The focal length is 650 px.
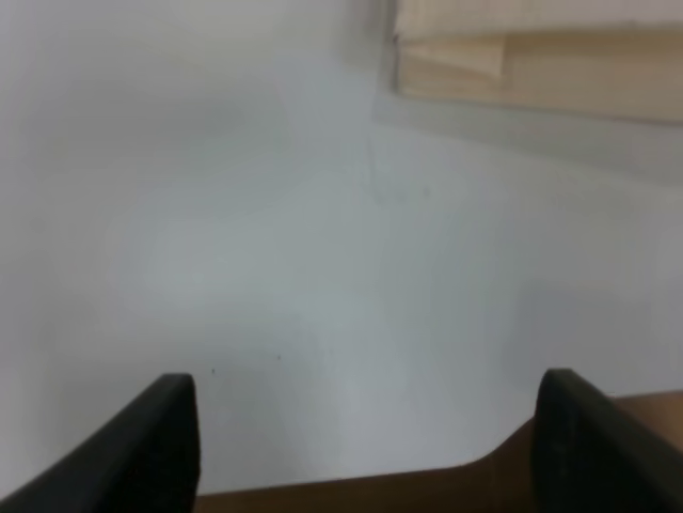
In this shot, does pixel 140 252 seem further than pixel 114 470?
Yes

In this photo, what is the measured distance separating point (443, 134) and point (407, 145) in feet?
0.070

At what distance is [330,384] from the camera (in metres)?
0.317

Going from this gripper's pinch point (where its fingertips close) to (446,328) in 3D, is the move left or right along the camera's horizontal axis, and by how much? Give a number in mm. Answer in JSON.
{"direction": "right", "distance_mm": 46}

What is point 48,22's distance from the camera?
0.383 m

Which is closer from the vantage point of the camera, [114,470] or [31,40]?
[114,470]

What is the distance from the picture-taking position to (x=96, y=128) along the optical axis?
0.362 meters

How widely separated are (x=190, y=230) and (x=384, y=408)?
137 millimetres

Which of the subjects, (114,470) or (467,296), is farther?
(467,296)

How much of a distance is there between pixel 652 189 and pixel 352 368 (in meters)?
0.186

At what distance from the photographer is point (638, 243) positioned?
1.115 ft

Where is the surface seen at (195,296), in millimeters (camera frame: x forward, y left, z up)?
(332, 78, -18)

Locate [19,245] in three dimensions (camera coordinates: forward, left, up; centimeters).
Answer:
(34.2, 17.1, 0.8)

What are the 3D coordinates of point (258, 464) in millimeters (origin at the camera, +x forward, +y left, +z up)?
(305, 42, -95)

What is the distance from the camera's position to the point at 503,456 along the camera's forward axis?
12.04 inches

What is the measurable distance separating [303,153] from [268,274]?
2.81 inches

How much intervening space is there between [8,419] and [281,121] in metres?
0.205

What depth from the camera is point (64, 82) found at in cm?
37.1

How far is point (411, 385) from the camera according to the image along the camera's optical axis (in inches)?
12.47

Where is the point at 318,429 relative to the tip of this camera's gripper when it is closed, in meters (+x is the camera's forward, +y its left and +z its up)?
(0.187, 0.017, -0.050)

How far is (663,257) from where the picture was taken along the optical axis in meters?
0.337

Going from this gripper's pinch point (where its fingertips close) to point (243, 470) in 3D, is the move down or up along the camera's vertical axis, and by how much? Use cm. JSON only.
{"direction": "down", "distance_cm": 6.8}

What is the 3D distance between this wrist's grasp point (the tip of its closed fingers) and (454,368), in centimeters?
20.3

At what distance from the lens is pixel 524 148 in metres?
0.356

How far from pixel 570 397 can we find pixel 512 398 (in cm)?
21.7
